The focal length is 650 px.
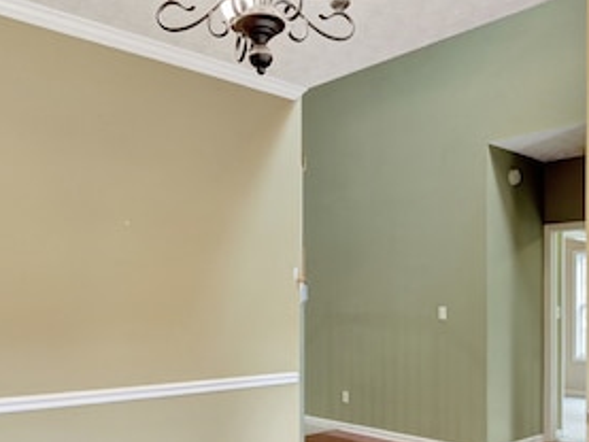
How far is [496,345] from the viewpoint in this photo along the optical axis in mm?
5588

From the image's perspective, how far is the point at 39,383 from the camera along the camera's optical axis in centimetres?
308

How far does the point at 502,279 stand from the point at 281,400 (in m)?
2.57

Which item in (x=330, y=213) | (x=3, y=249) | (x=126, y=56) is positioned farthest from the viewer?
(x=330, y=213)

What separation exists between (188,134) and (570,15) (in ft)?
10.8

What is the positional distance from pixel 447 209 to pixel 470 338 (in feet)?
3.87

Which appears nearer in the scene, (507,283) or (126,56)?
(126,56)

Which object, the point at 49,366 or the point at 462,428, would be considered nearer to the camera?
the point at 49,366

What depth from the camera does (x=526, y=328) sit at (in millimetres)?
5943

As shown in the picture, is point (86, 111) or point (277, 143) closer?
point (86, 111)

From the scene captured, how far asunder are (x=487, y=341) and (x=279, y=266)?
2.33 m

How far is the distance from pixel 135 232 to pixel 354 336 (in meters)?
3.59

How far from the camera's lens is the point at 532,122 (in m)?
5.37

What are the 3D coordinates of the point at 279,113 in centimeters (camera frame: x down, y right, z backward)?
(-69, -10, -431)

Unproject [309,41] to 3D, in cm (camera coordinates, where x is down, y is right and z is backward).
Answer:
(-98, 8, -367)

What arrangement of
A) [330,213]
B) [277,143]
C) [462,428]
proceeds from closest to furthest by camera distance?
[277,143], [462,428], [330,213]

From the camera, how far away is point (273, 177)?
13.8 feet

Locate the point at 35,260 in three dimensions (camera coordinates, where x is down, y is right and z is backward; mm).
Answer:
(199, -1266, -3126)

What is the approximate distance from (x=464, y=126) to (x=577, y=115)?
0.99 metres

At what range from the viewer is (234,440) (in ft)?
12.6

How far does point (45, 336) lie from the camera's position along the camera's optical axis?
10.3 feet

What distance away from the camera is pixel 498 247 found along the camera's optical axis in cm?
569

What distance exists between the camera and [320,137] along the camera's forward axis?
23.4ft
